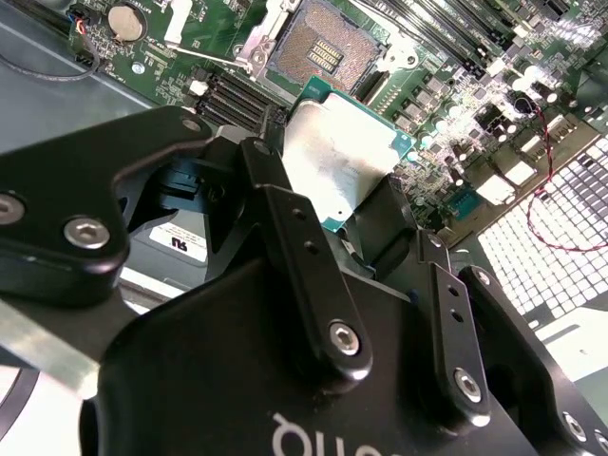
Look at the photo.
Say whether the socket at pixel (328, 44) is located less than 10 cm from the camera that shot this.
No
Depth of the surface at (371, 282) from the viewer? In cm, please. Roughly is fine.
Looks like 10 cm.
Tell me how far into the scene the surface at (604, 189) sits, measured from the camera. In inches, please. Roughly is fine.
8 in or so.
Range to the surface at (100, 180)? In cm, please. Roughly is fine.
Estimated at 7 cm.
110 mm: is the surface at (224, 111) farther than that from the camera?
Yes
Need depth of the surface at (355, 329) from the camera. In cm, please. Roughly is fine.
I'd say 7 cm.
